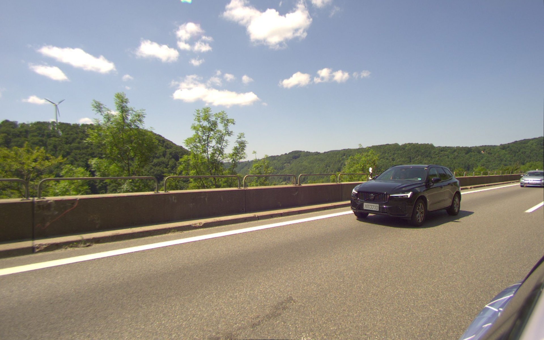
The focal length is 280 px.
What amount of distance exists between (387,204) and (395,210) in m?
0.24

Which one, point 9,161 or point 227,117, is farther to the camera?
point 227,117

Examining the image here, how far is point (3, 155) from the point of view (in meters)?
9.18

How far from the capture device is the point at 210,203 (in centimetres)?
783

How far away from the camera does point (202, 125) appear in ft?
47.2

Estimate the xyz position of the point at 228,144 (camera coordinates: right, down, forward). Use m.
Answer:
(-2.29, -1.23, 16.10)

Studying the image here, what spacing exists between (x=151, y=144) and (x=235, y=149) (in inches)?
174

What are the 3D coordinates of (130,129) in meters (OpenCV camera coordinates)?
(-6.85, -1.79, 13.97)

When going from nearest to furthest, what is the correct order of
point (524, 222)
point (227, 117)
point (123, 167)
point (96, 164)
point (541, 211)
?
point (524, 222), point (541, 211), point (96, 164), point (123, 167), point (227, 117)

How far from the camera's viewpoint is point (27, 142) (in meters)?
9.81

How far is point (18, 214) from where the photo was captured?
17.3 ft

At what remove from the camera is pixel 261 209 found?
29.7ft

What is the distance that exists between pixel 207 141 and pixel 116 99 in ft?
14.9

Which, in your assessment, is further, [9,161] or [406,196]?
[9,161]

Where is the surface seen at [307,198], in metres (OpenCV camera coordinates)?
(1.45, 1.13, 10.46)

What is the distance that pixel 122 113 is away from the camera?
44.9 feet

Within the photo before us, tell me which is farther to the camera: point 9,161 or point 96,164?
point 96,164

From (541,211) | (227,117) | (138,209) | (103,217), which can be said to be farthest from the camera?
(227,117)

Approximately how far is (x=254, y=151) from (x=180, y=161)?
6.85 metres

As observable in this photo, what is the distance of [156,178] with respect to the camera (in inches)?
281

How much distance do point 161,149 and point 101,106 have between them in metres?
3.52

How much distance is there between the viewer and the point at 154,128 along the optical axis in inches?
545

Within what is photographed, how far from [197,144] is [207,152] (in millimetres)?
685
